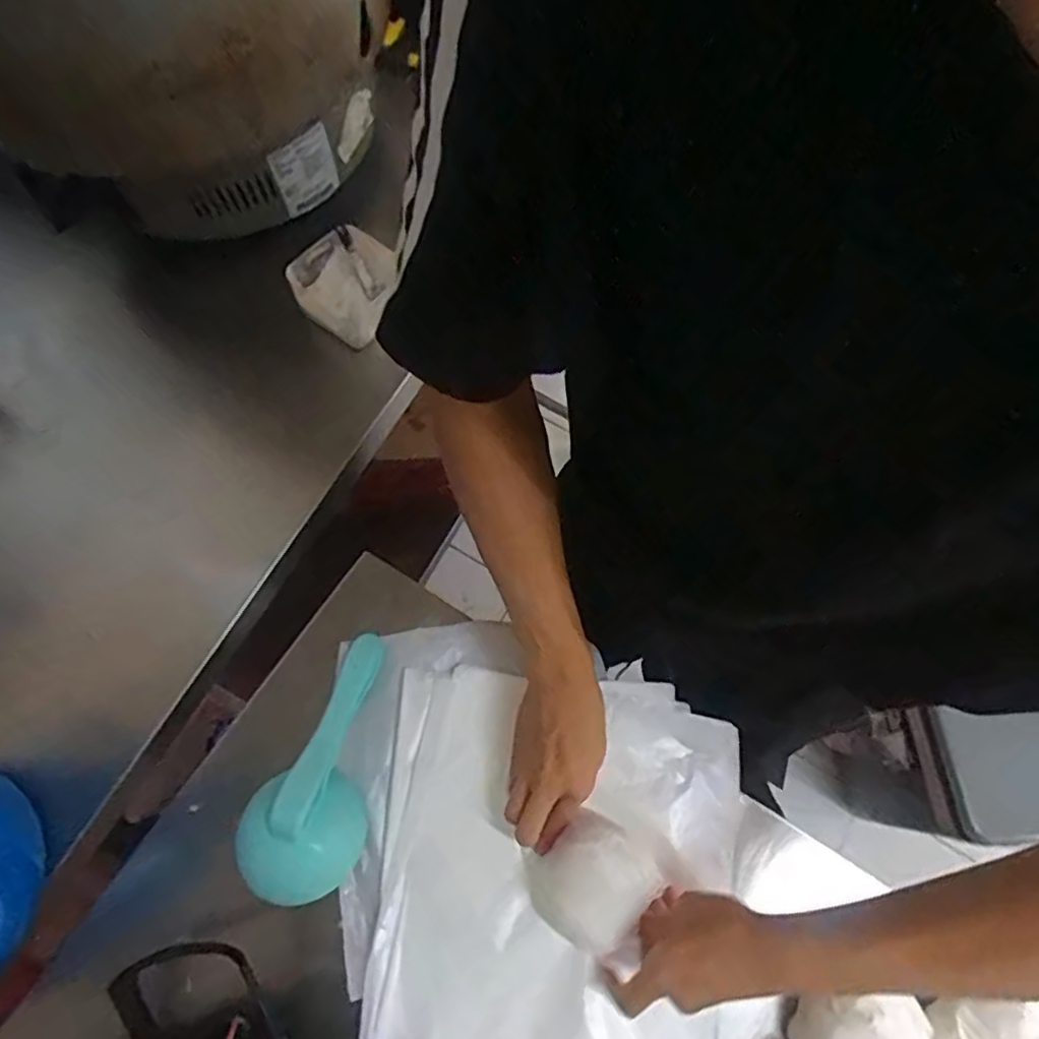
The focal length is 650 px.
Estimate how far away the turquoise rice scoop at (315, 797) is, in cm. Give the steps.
Endpoints: (385, 649), (241, 876)
Actual size: about 21.7 cm
Size in pixels = sqrt((385 - 241)^2 + (876 - 649)^2) = 269 px
Depth = focal length * actual size / size in pixels = 650 * 21.7 / 269 = 52.4 cm
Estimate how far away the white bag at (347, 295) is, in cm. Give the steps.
Endpoints: (284, 270), (375, 333)
Actual size: about 11.7 cm
Size in pixels = sqrt((375 - 284)^2 + (333 - 270)^2) = 111 px
Depth = focal length * actual size / size in pixels = 650 * 11.7 / 111 = 68.5 cm
